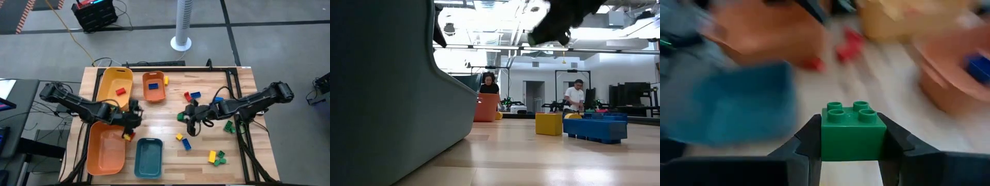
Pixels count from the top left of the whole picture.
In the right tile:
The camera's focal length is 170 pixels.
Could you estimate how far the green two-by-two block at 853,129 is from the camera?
8.1 cm
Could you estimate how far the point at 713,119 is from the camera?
35.3 cm
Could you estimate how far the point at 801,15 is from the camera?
52.3 cm
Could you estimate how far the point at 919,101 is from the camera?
31.8 cm
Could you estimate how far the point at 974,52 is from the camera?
36.4 cm
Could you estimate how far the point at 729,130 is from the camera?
33.5 cm
